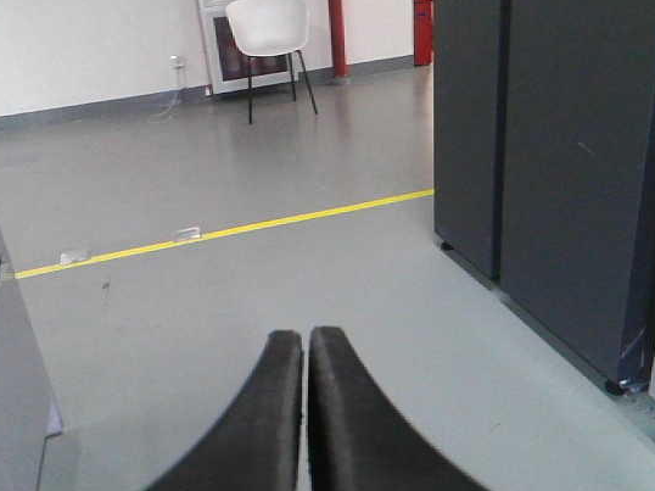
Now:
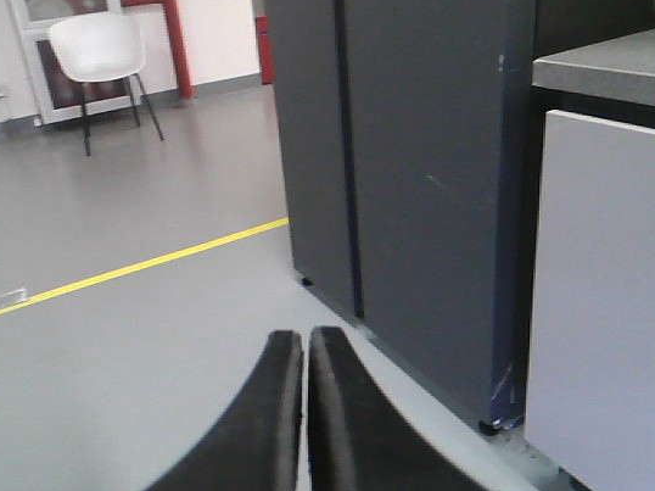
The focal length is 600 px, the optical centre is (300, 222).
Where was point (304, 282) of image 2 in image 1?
[444, 246]
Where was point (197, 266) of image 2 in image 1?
[344, 224]
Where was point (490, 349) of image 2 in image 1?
[623, 309]
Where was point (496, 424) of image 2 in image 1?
[622, 384]
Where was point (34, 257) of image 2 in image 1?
[205, 205]
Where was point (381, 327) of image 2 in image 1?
[516, 290]
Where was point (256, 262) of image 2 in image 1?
[398, 226]
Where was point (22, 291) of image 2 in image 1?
[196, 229]
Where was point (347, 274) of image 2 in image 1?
[487, 238]
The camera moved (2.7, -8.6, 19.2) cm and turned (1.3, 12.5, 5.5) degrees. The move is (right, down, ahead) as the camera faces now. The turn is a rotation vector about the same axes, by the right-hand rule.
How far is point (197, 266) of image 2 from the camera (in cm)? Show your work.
In image 1: (344, 224)
Lens distortion: small
With the camera's turn undone = (344, 224) rotated by (-1.3, -12.5, -5.5) degrees = (213, 240)
Disparity in y = 240 - 266 = -26 px
Pixels from centre = 240 - 222 = 18 px
Depth = (focal length · move down - pixels from centre · move ahead) / disparity = (600 · (-8.6) - 18 · 19.2) / (-26) = (-5160 - 345.6) / (-26) = -5505.6 / (-26) = 211.8 cm
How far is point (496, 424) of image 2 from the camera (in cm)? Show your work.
In image 1: (622, 384)
Lens distortion: small
With the camera's turn undone = (622, 384) rotated by (-1.3, -12.5, -5.5) degrees = (483, 361)
Disparity in y = 361 - 424 = -63 px
Pixels from centre = 361 - 222 = 139 px
Depth = (focal length · move down - pixels from centre · move ahead) / disparity = (600 · (-8.6) - 139 · 19.2) / (-63) = (-5160 - 2668.8) / (-63) = -7828.8 / (-63) = 124.3 cm
